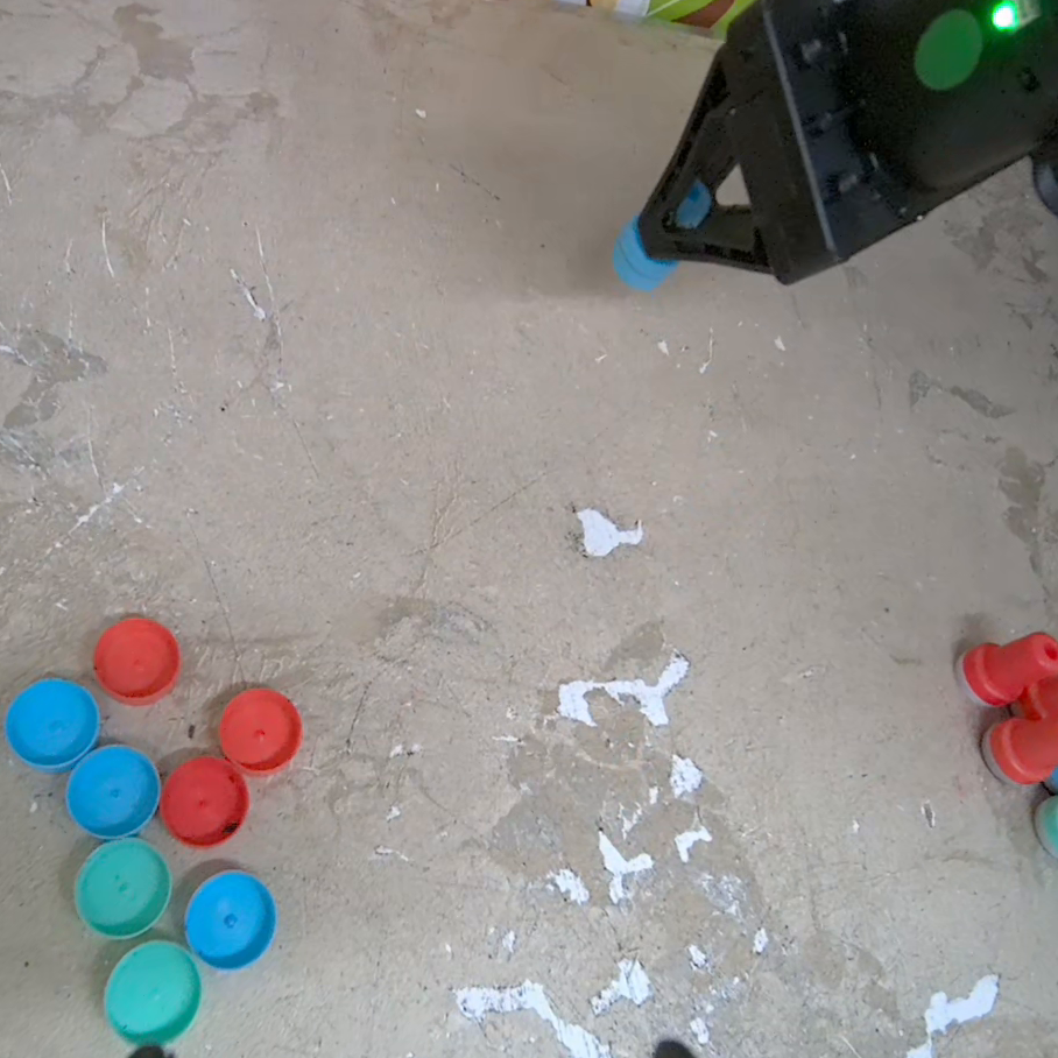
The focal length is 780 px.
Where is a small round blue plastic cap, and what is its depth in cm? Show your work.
Location: (230, 912)
Edges: (185, 920), (276, 920)
Size in pixels = 276 - 185 = 91 px
True size ≈ 2.6 cm
Distance = focal length * true size / size in pixels = 780 * 2.6 / 91 = 22.3 cm
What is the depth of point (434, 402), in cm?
32.9
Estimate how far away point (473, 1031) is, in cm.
24.4
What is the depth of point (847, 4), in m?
0.205
